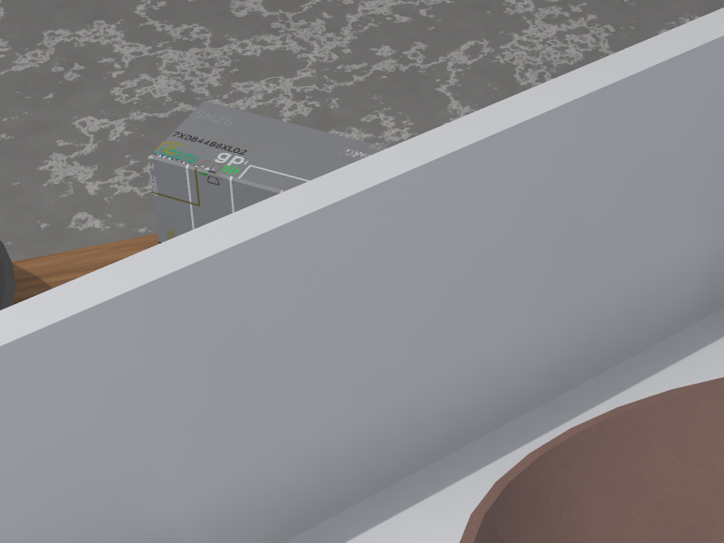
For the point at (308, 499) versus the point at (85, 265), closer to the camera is the point at (308, 499).
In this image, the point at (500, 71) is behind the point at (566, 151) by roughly 162.9 centimetres.
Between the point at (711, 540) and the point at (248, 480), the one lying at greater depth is the point at (248, 480).
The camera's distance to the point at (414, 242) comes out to 43.5 centimetres.
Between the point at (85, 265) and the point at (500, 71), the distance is 155.0 centimetres.
